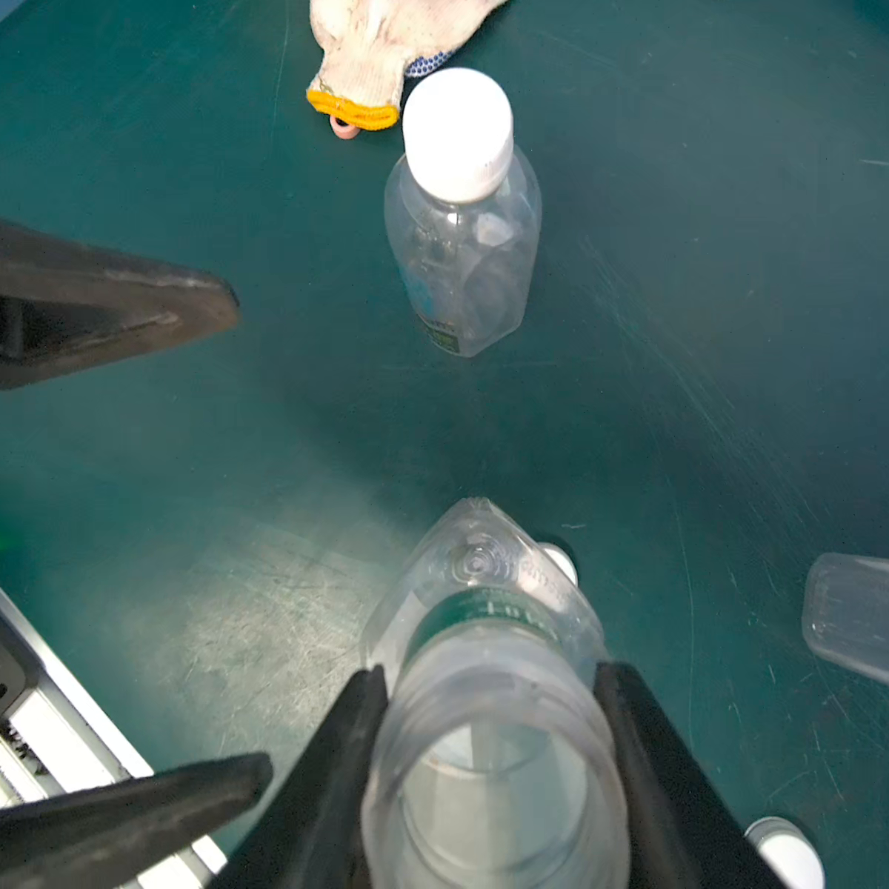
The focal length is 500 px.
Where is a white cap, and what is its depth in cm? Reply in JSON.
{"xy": [456, 124], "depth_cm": 17.7}
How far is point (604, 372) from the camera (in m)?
0.331
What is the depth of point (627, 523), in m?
0.313
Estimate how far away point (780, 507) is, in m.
0.315
